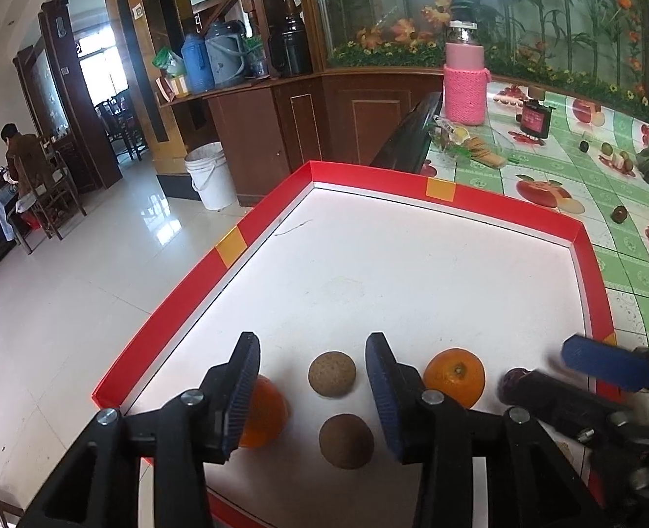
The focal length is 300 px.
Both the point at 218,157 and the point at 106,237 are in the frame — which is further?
the point at 106,237

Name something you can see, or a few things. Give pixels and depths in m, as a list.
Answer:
- pink-sleeved jar (464, 77): 0.380 m
- red-rimmed white tray (458, 194): 0.230 m
- small dark bottle (536, 118): 0.377 m
- snack packet (468, 145): 0.333 m
- tan round fruit (331, 374): 0.132 m
- orange (266, 413): 0.113 m

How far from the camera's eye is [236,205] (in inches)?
71.69

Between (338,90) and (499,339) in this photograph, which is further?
(338,90)

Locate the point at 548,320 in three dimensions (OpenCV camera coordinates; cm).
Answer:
(14.7, 3.7, 15.5)

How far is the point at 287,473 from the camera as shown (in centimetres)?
11.4

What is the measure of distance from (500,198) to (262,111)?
4.416 ft

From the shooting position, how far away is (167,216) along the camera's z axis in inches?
74.06

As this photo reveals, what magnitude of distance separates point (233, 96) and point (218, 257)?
4.628 ft

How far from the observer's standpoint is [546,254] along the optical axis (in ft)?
0.646

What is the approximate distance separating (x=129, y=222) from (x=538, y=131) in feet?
7.904

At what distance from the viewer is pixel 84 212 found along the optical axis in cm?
225.6

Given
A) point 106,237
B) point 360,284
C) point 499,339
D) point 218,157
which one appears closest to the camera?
point 499,339

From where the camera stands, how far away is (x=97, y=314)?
1.254 metres

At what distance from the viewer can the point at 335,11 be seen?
103.6cm

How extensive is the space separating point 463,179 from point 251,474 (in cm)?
33.3

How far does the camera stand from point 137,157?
10.280ft

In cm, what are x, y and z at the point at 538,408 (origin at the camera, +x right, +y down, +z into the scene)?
(8.6, 5.8, 8.8)
